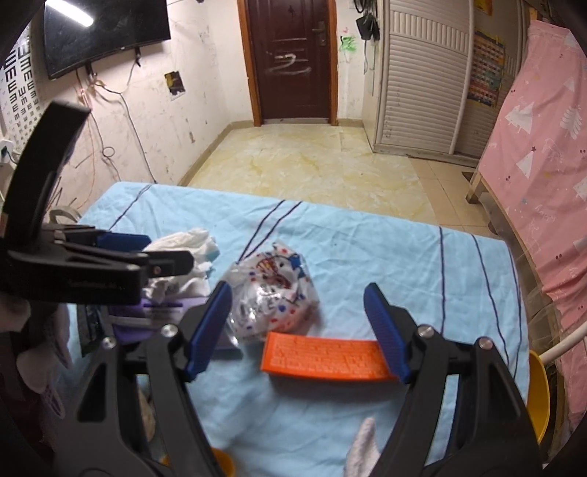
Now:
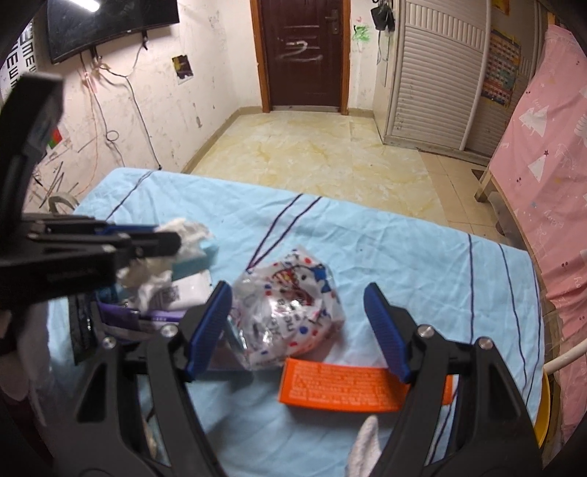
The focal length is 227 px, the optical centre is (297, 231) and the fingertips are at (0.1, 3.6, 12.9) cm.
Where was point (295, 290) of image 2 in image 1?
[275, 276]
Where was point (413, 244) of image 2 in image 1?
[383, 237]
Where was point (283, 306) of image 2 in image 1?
[265, 289]
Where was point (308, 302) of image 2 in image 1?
[286, 286]
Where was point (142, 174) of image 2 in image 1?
[142, 187]
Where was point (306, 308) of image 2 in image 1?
[284, 290]
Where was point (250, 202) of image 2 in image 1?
[239, 209]
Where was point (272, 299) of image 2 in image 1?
[256, 284]
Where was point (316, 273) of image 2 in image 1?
[292, 262]
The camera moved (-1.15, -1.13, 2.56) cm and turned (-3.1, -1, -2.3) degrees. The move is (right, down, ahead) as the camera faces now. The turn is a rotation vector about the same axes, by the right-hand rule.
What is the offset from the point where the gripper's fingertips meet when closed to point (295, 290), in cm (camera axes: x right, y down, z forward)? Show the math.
In image 1: (275, 276)
Lens distortion: small
Corrected for the turn = (275, 276) rotated by (3.1, 1, 2.3) degrees = (278, 262)
Disparity in y = 262 - 290 = -28 px
Pixels from centre = 262 - 231 = 31 px
Depth = (focal length * move down - pixels from centre * move ahead) / disparity = (227 * (-1.13) - 31 * 2.56) / (-28) = (-256.51 - 79.36) / (-28) = -335.87 / (-28) = 12.0 cm
Right of the camera = (x - centre x) * depth / focal length = (295 - 297) * 12.0 / 227 = -0.1 cm
Down from the camera = (y - centre y) * depth / focal length = (290 - 231) * 12.0 / 227 = 3.1 cm
From the fingertips = (right, down, depth) - fingertips = (-0.1, 3.1, 12.0) - (0.1, 3.6, 12.9) = (-0.2, -0.5, -0.9) cm
Is that point where the fingertips would close? yes
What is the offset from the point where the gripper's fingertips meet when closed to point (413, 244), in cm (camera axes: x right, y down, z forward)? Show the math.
In image 1: (383, 237)
Lens distortion: too large to triangulate
Depth by eye: about 15.7 cm
Right of the camera: about 8.8 cm
Down from the camera: about 1.0 cm
From the fingertips = (right, down, depth) - fingertips = (8.8, 1.0, 15.7) - (0.1, 3.6, 12.9) = (8.7, -2.6, 2.8) cm
Is that point where the fingertips would close? no
